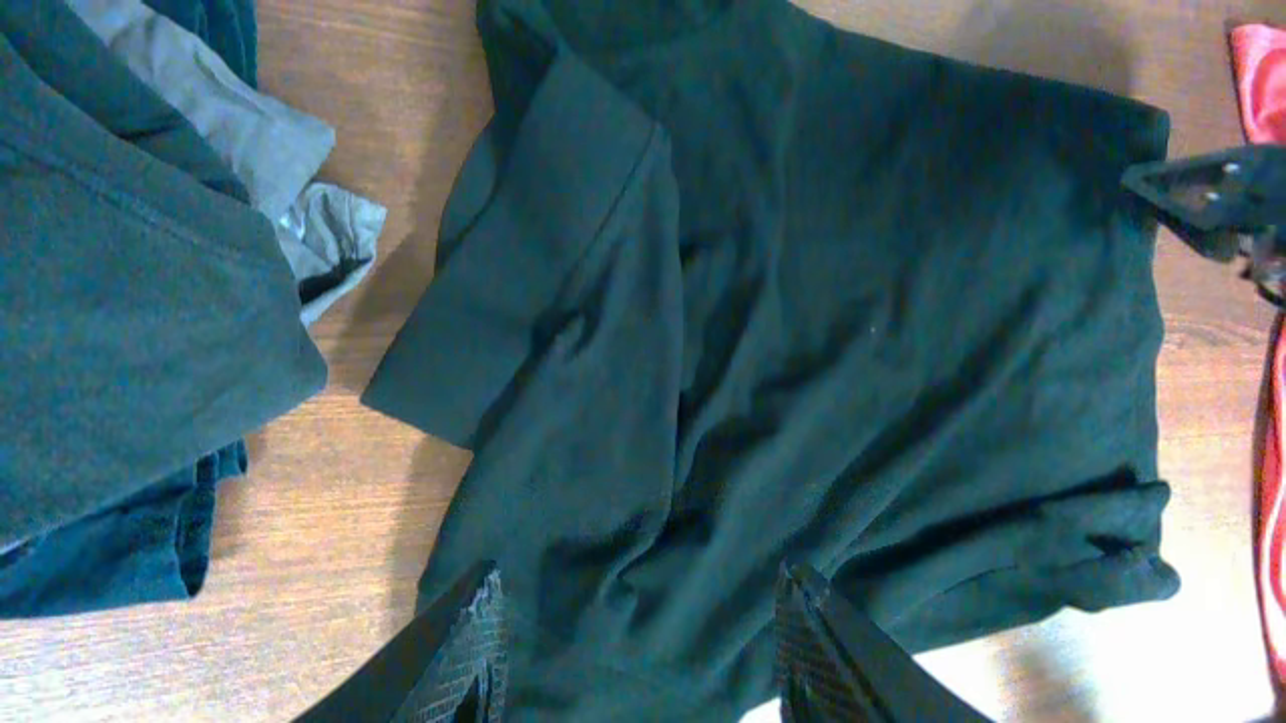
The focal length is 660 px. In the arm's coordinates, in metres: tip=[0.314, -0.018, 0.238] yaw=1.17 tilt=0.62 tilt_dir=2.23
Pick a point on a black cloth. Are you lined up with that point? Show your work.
Black cloth: pixel (778, 342)
Where the gripper would land, going straight down: (482, 464)
Offset right in the image ≈ 0.166 m
Offset up in the image ≈ 0.067 m
Image right, in the arm's axes = (cos(yaw), sin(yaw)) = (cos(1.17), sin(1.17)) = (0.390, 0.921)
Image up, in the arm's axes = (-sin(yaw), cos(yaw)) = (-0.921, 0.390)
Move = offset right * image right + offset up * image up = 0.166 * (0.390, 0.921) + 0.067 * (-0.921, 0.390) = (0.003, 0.179) m
Goal = tip + move = (0.314, -0.018) + (0.003, 0.179) = (0.317, 0.161) m
Distance to move = sqrt(0.003^2 + 0.179^2) = 0.179 m
Lined up (within 0.02 m)? 0.179 >= 0.02, so no
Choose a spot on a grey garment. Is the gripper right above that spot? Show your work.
Grey garment: pixel (332, 221)
Where the gripper would land, going straight down: (482, 464)
Offset right in the image ≈ -0.070 m
Offset up in the image ≈ 0.108 m
Image right, in the arm's axes = (cos(yaw), sin(yaw)) = (cos(1.17), sin(1.17)) = (0.390, 0.921)
Image up, in the arm's axes = (-sin(yaw), cos(yaw)) = (-0.921, 0.390)
Move = offset right * image right + offset up * image up = -0.070 * (0.390, 0.921) + 0.108 * (-0.921, 0.390) = (-0.127, -0.022) m
Goal = tip + move = (0.314, -0.018) + (-0.127, -0.022) = (0.187, -0.040) m
Distance to move = sqrt((-0.127)^2 + (-0.022)^2) = 0.129 m
Lined up (within 0.02 m)? 0.129 >= 0.02, so no
